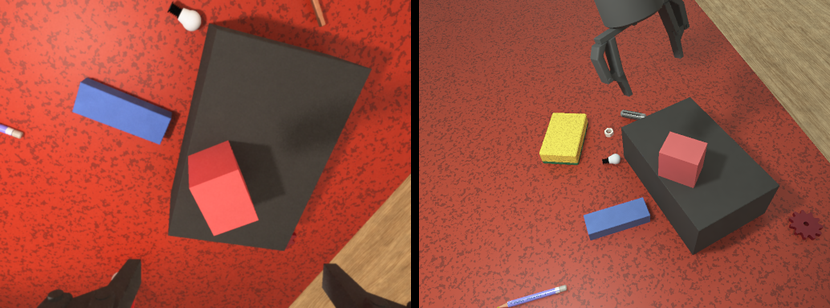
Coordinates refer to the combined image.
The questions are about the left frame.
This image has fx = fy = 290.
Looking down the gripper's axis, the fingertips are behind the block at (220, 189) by 11.0 centimetres.
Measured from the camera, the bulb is 28.4 centimetres away.
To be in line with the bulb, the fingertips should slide 3.3 centimetres to the left.
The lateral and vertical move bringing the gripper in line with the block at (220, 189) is 0.0 centimetres to the left and 1.0 centimetres up.
